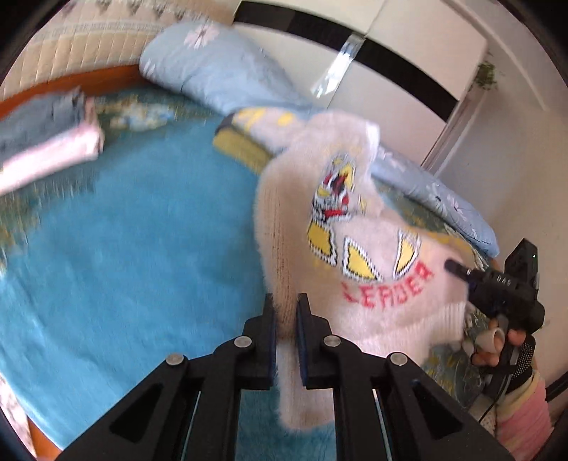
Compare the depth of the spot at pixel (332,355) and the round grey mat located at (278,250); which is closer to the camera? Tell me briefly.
No round grey mat in view, so I can't say.
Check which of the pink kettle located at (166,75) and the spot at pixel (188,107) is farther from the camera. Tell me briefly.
I don't see a pink kettle.
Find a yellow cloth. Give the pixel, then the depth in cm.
(241,145), 38.3 centimeters
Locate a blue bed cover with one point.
(135,227)
